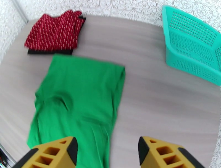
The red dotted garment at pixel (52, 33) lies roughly 43.4cm from the fingertips.
